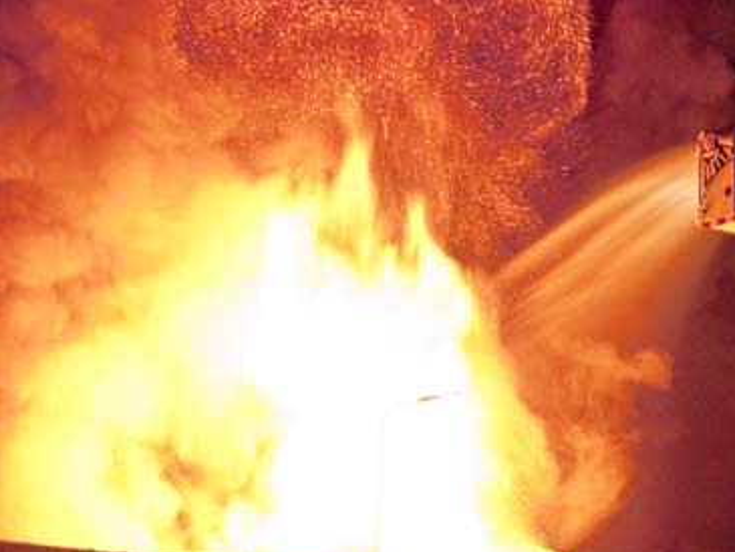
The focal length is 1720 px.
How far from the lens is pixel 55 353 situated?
111 feet

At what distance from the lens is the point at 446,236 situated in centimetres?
3438

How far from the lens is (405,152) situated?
109ft

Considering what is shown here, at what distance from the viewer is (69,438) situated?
33.8 meters

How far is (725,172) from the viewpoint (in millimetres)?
23649

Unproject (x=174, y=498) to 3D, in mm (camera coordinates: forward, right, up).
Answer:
(34178, -3858, -4444)

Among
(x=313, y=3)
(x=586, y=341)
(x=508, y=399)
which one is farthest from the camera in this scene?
(x=586, y=341)

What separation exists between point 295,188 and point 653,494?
23.7 meters

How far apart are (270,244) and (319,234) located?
1035mm

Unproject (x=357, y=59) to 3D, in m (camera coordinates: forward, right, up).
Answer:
(31.82, -0.19, 3.96)

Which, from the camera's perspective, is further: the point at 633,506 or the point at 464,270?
the point at 633,506

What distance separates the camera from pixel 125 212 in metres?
34.4

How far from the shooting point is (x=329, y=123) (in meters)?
33.2

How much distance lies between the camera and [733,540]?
2175 inches

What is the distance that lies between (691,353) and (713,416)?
2353 mm

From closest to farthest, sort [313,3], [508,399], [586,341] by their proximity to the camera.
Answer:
[313,3] → [508,399] → [586,341]

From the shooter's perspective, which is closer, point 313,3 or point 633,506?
point 313,3

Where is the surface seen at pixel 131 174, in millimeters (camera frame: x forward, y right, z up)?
(34369, -4710, 2037)

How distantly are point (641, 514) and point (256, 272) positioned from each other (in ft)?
73.7

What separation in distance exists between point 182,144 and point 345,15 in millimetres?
5309

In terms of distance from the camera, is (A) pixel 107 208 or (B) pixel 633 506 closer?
(A) pixel 107 208

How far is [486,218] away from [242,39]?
251 inches

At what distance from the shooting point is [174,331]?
1377 inches
